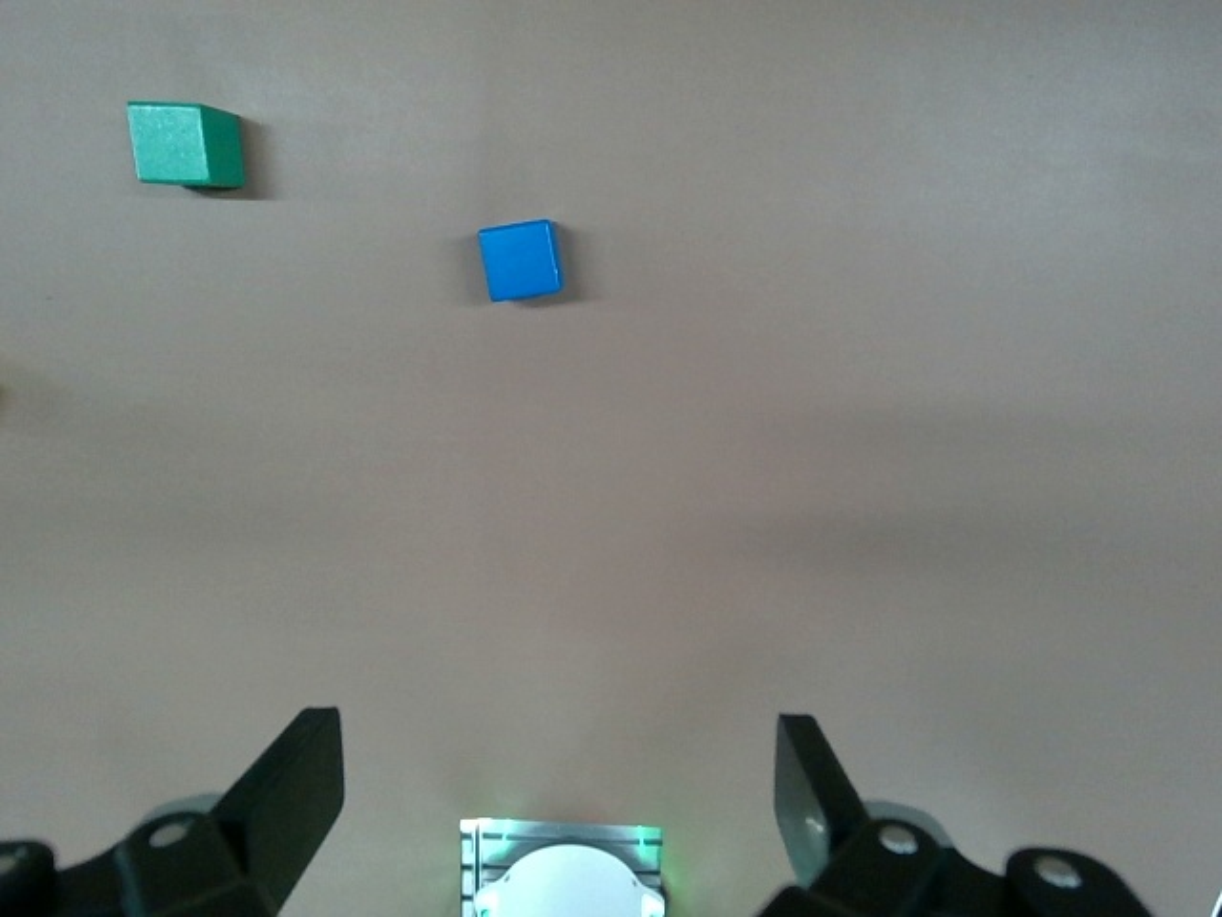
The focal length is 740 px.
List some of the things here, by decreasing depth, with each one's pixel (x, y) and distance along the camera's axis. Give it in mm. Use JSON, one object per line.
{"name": "blue cube", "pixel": [522, 260], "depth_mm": 510}
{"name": "green cube", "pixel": [182, 144], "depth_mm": 481}

